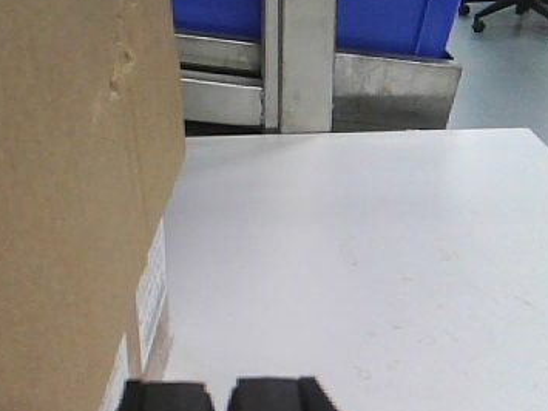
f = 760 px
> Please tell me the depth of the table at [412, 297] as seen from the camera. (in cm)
46.7
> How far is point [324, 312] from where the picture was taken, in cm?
45.2
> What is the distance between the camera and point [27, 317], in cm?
16.0
